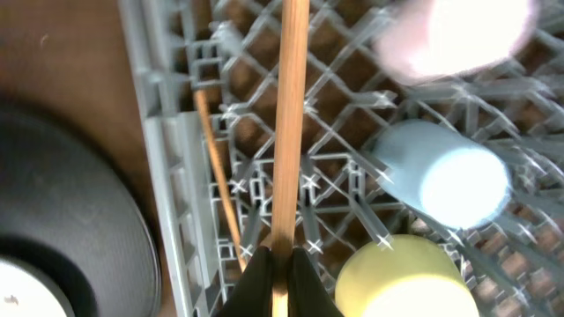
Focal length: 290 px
Operator: How far is the point at (13, 104) beyond the point at (438, 49) as seen from the camera? (Unit: mm)
Robot: 114
Operator: How far is the point at (53, 268) beyond the point at (450, 164) as seen from the camera? (Unit: mm)
Robot: 141
Operator: How far is the point at (104, 90) beyond the point at (180, 75) as seen from the camera? (Unit: mm)
Robot: 50
Operator: how far is it the point at (104, 90) to the point at (450, 164)
(Unit: mm)
Robot: 316
